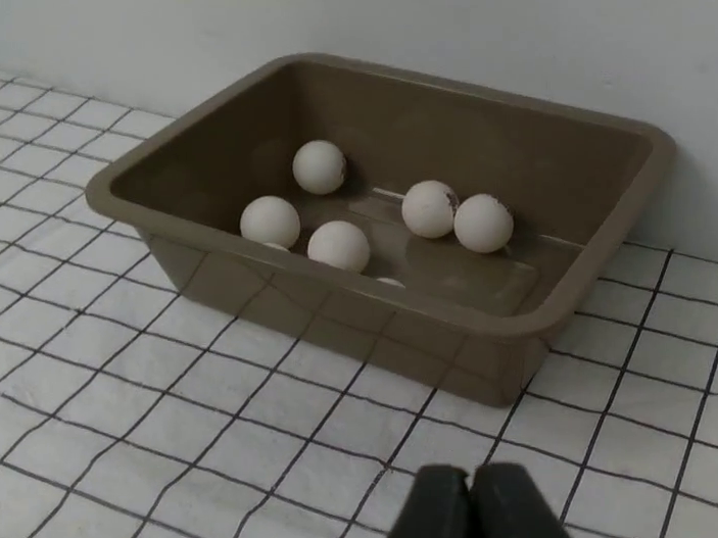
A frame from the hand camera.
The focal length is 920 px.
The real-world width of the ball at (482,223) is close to 0.04 m.
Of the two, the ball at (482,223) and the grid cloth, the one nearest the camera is the grid cloth.
